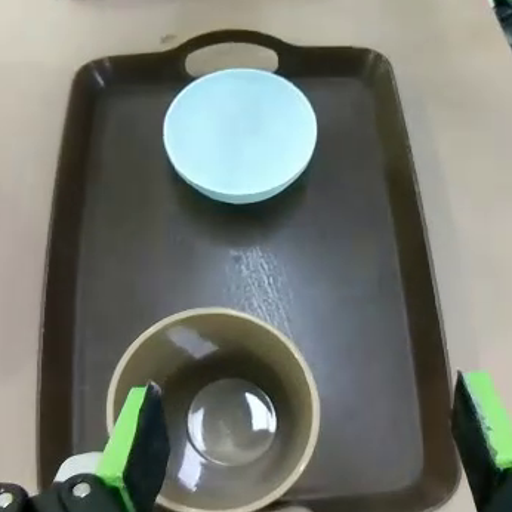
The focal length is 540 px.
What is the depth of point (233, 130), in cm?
38.8
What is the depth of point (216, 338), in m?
0.26
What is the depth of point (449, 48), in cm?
51.3
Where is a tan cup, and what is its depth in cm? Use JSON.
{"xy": [240, 391], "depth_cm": 35.6}
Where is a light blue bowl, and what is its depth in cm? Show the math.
Position in the image: (240, 129)
Edges: (163, 136), (315, 136)
Apparent size = 315 - 163 = 152 px
Real size ≈ 11.1 cm
Depth = focal length * real size / apparent size = 540 * 11.1 / 152 = 39.4 cm
